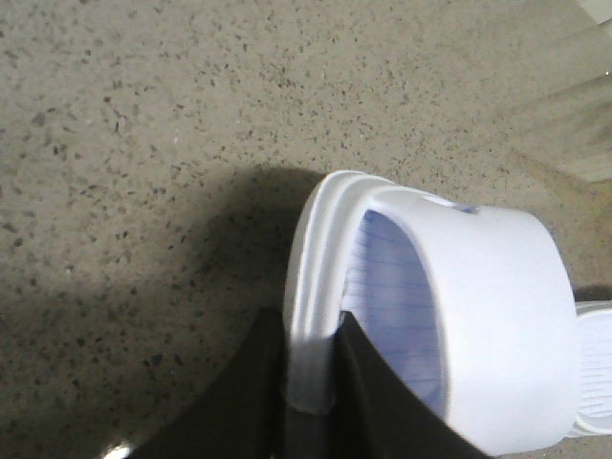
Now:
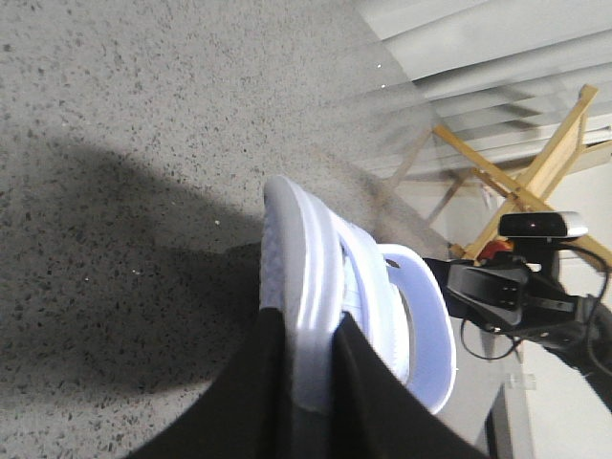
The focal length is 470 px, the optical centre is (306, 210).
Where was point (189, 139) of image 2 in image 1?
[445, 142]
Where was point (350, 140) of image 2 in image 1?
[582, 133]
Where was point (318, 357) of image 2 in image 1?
moved
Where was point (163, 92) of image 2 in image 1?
[422, 101]
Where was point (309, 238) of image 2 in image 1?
moved
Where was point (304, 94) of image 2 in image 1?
[533, 89]
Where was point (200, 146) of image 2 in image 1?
[454, 148]
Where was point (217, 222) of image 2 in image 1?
hidden
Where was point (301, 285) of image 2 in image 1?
moved
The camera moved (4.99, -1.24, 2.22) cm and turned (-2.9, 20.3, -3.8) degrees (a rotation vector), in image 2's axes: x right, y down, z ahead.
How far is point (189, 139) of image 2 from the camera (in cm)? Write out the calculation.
In image 1: (445, 142)
Lens distortion: small
Corrected for the turn = (445, 142) rotated by (2.9, -20.3, 3.8) degrees = (280, 124)
Disparity in x = 280 − 189 = 91 px
Pixels from centre = 280 − 306 = -26 px
Depth = (focal length × move right − pixels from centre × move ahead) ÷ disparity = (470 × 4.99 − (-26) × 2.22) ÷ 91 = (2345.3 − (-57.72)) ÷ 91 = 2403.02 ÷ 91 = 26.4 cm
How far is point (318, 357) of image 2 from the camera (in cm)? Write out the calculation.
In image 1: it moved, so can't triangulate
Depth by eye ≈ 10.1 cm
